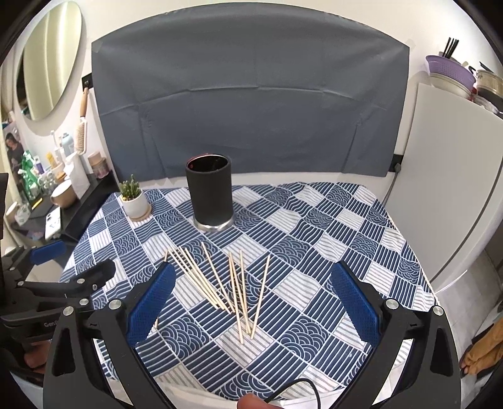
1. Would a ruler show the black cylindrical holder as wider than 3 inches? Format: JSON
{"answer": true}
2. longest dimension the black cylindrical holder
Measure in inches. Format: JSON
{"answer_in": 7.7}
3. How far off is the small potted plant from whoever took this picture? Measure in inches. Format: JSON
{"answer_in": 18.5}
